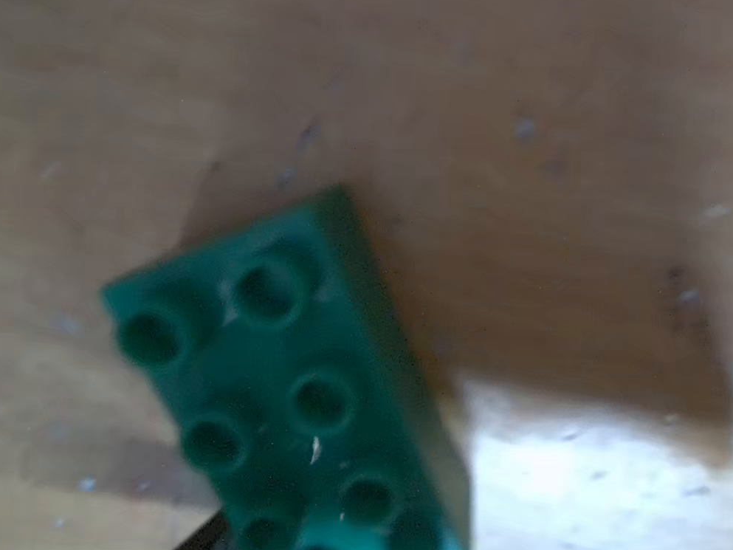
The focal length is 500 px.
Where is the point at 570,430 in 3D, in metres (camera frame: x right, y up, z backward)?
(0.041, -0.029, -0.094)

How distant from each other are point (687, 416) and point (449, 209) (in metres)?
0.06

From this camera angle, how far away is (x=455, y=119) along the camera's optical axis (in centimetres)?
7.9

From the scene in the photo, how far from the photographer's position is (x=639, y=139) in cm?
7.4

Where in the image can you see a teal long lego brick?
[299, 418]

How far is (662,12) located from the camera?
67 mm

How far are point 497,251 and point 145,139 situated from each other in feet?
0.20

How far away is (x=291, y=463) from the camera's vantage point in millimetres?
82

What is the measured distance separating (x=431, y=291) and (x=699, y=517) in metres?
0.07

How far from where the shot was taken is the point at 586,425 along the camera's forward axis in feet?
0.31

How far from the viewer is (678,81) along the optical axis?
7.0 cm

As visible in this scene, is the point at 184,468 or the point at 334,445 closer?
the point at 334,445

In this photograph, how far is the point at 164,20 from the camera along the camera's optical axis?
0.274ft

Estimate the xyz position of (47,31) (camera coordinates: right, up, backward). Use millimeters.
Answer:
(-46, 35, -87)

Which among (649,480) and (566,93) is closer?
(566,93)

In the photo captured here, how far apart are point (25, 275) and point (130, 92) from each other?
1.41 inches

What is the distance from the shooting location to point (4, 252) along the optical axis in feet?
0.33
